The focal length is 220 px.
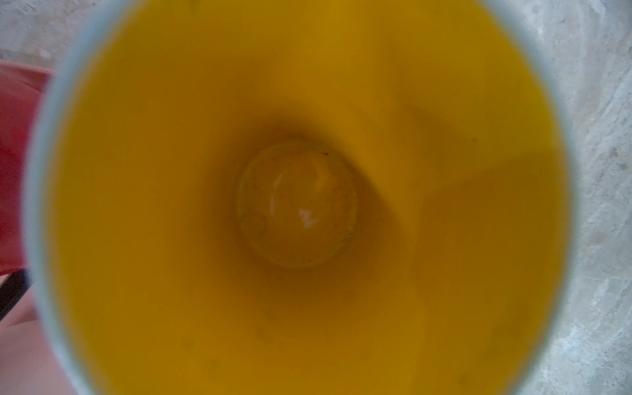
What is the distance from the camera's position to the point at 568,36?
0.15 meters

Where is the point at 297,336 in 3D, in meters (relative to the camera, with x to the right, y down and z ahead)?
(-0.002, 0.037, 0.072)

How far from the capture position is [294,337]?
2.81 inches

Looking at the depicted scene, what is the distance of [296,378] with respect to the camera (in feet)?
0.19

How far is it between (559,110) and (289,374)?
0.262 ft

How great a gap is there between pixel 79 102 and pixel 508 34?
7.7 centimetres

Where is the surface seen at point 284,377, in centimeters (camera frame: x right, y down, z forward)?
(-0.5, 4.0, 5.8)

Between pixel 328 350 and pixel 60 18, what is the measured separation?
0.22 metres

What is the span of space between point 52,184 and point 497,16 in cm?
8.2

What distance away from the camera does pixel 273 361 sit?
0.06 m

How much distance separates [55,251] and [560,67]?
10.42 inches

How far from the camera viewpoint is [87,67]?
37 mm

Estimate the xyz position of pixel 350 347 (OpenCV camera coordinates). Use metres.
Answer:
(0.013, 0.036, 0.063)

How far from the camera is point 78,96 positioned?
3.7 centimetres

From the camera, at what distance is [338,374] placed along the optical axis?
0.06 meters

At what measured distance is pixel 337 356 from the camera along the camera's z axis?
63mm

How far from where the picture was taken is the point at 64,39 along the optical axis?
134 mm
